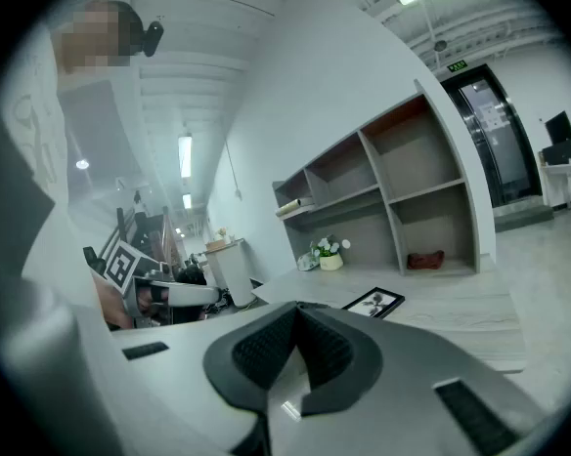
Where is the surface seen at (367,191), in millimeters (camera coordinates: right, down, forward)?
(302, -136, 491)

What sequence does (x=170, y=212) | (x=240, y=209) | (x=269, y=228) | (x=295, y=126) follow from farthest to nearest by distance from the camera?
(x=170, y=212)
(x=240, y=209)
(x=269, y=228)
(x=295, y=126)

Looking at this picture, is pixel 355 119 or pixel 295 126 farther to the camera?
pixel 295 126

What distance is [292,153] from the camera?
91.5 cm

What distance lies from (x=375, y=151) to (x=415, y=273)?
48.3 centimetres

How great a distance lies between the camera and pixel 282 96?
0.851 m

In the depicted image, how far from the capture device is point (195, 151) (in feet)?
7.649

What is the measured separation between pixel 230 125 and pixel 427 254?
231.0cm

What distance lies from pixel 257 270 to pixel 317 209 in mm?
1571

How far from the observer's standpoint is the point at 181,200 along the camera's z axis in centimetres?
383.6

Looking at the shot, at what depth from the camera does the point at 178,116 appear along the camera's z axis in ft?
4.956

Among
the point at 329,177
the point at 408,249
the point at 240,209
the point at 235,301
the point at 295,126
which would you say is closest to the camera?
the point at 408,249

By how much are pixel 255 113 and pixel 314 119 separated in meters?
0.773

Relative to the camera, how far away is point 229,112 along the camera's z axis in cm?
161.8

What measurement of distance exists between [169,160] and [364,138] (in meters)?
3.223

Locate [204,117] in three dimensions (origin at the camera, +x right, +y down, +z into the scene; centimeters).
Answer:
(-120.7, -161.1, 172.7)

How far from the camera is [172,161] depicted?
91.55 inches

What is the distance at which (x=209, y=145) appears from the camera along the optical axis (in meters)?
2.337

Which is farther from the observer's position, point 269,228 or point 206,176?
point 206,176

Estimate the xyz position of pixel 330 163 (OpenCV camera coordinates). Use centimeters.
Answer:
(23.2, -33.6, 70.2)

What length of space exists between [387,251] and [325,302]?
0.372 meters

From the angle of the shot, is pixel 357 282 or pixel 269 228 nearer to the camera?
pixel 357 282

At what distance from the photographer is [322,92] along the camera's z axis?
61.1 centimetres
